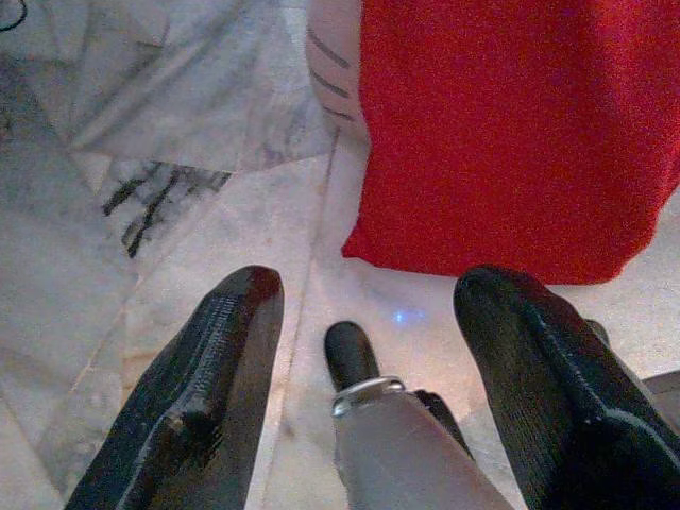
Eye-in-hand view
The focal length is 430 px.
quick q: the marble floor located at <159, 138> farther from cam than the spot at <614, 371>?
yep
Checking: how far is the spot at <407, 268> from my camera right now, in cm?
about 61.7 centimetres
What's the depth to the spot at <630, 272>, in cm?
about 63.5 centimetres
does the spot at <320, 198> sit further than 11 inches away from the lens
yep
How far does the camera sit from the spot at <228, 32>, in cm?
about 69.4 centimetres
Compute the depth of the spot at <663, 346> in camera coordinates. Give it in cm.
about 62.3 centimetres
